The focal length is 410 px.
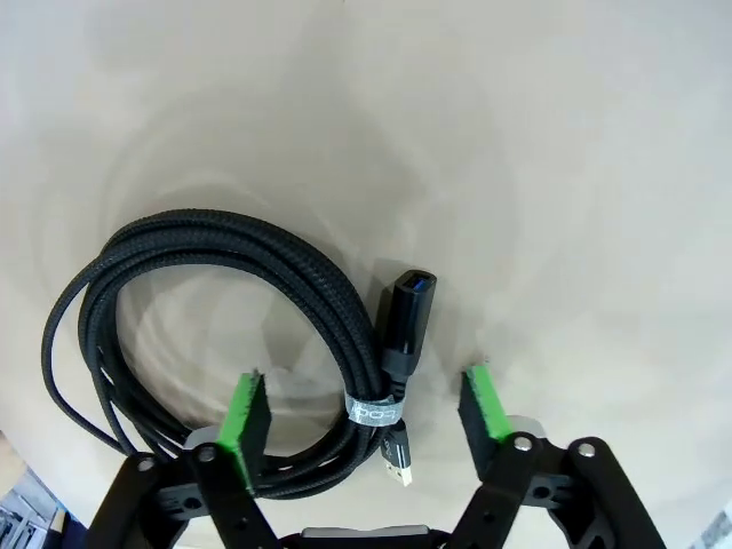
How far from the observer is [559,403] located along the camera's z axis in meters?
0.152

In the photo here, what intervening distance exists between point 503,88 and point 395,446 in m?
0.129

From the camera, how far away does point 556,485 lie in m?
0.093

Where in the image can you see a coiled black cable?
(207, 235)

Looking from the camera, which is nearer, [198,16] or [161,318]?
[198,16]

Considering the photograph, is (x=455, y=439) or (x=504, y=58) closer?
(x=504, y=58)

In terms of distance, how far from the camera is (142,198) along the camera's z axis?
4.95 inches

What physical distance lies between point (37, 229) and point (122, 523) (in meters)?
0.131

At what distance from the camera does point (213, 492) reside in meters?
0.084

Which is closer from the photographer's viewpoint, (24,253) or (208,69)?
(208,69)

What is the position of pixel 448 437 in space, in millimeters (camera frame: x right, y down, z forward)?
(36, 66, 166)

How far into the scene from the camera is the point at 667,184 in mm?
106

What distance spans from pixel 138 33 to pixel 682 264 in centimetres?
19.7

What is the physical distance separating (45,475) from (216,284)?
0.309m

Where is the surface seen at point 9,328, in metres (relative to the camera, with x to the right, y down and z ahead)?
(-0.198, 0.026, 0.169)

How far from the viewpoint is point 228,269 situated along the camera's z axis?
5.36 inches

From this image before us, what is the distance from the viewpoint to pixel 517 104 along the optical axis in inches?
4.01

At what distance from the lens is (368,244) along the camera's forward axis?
12.7 centimetres
